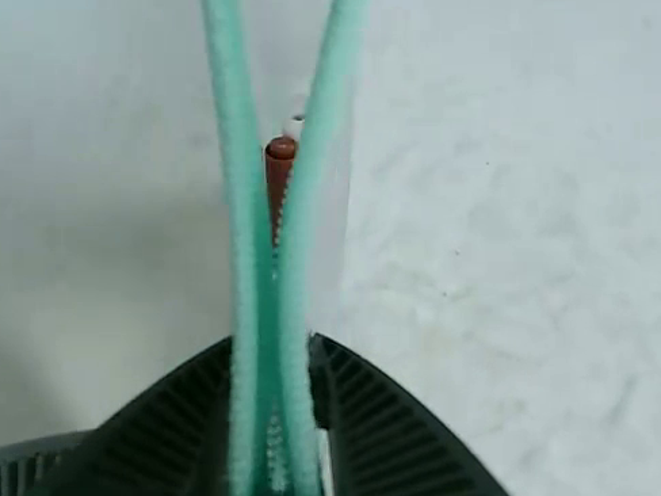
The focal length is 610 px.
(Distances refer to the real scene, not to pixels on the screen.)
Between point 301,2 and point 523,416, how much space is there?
0.228 meters

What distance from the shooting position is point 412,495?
0.086 meters

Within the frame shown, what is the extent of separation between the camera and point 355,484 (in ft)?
0.294

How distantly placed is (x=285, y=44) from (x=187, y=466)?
255 millimetres

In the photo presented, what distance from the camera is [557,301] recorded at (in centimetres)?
29.0

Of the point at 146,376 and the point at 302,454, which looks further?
the point at 146,376

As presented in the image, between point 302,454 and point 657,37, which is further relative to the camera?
point 657,37

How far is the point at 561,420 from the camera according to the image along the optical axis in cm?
28.7

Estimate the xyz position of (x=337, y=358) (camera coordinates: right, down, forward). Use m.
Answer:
(0.002, 0.023, 0.125)

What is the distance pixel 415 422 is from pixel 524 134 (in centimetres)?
22.4

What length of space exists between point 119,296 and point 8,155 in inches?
3.74

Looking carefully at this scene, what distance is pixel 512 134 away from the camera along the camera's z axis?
29.6cm

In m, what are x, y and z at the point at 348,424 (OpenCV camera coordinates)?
(0.003, 0.030, 0.104)

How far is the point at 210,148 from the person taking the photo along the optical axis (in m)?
0.306

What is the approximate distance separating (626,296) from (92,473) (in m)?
0.265

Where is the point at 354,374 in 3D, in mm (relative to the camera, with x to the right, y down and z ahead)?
(5, 25, 118)

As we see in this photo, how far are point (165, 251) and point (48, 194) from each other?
0.227ft

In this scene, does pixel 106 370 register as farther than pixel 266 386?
Yes

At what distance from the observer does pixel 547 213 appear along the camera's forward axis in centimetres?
29.3

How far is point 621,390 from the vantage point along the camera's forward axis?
28.5cm

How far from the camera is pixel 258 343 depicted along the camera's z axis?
4.49 inches
